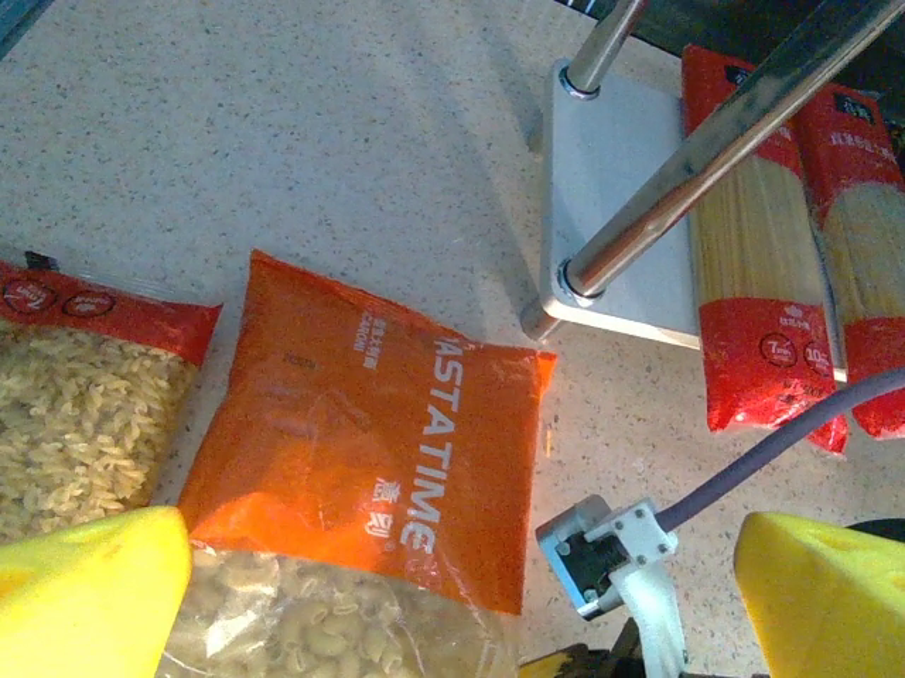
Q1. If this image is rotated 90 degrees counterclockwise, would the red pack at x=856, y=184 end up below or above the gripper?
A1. above

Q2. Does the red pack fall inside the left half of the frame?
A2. no

